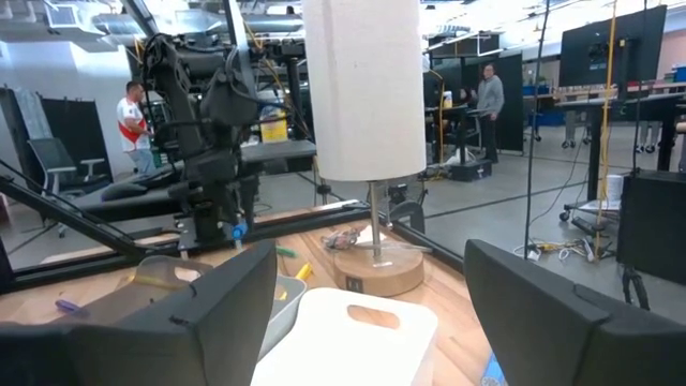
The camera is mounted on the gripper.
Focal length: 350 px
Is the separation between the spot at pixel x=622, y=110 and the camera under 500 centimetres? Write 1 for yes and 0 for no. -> 1
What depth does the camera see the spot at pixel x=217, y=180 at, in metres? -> around 0.549 metres
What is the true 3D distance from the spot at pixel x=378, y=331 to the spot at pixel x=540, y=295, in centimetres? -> around 29.2 centimetres
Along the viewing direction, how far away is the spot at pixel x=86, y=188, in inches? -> around 173.6 inches
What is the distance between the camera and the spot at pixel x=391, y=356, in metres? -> around 0.309 metres
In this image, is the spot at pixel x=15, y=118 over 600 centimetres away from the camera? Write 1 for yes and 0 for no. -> 0
